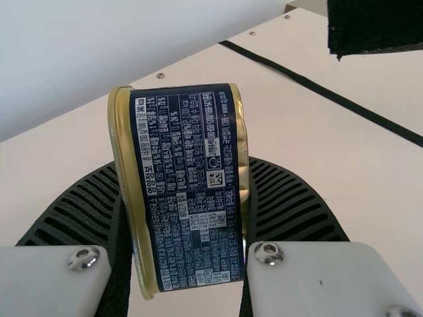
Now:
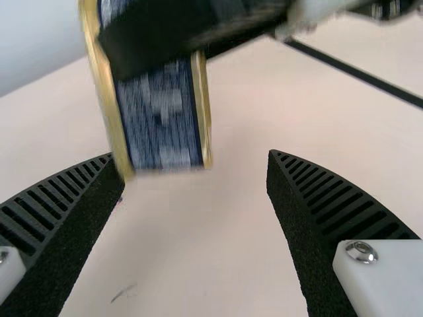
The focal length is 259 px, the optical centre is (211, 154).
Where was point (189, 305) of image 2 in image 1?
out of view
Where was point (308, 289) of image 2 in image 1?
on the gripper
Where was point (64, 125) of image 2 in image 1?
[94, 158]
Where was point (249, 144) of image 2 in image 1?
hidden
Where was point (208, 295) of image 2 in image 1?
out of view
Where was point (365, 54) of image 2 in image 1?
[381, 101]
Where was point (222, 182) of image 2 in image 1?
hidden
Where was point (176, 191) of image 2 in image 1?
hidden
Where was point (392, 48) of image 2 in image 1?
[407, 96]
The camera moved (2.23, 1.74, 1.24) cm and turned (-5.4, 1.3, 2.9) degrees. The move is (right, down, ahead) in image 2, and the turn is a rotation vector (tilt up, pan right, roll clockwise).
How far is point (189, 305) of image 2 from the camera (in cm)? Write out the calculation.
In image 1: out of view, so can't triangulate
Depth ≈ 21.3 cm
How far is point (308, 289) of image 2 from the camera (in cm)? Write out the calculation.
In image 1: it moves with the camera, so can't triangulate
Depth ≈ 8.5 cm
